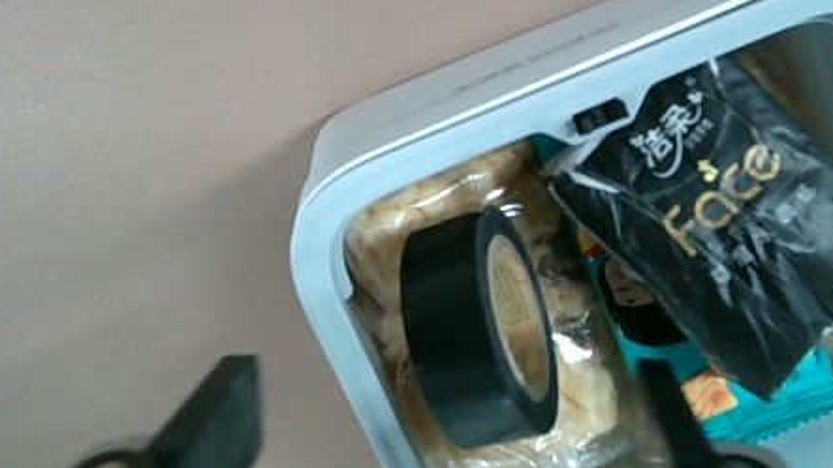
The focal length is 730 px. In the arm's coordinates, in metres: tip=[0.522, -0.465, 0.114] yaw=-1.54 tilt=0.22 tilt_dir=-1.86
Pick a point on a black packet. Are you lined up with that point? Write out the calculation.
Black packet: pixel (717, 200)
Going straight down, the gripper lands at: (445, 413)
Gap right in the image ≈ 0.064 m
Gap up in the image ≈ 0.045 m
Image right, in the arm's axes = (cos(yaw), sin(yaw)) = (cos(-1.54), sin(-1.54)) = (0.031, -1.000)
Image up, in the arm's axes = (-sin(yaw), cos(yaw)) = (1.000, 0.031)
Move = gap right × image right + gap up × image up = 0.064 × (0.031, -1.000) + 0.045 × (1.000, 0.031) = (0.047, -0.063) m
Goal = tip + move = (0.522, -0.465) + (0.047, -0.063) = (0.569, -0.528) m
Distance to move = √(0.047² + (-0.063)²) = 0.079 m
Lined up (within 0.02 m)? 0.079 ≥ 0.02, so no
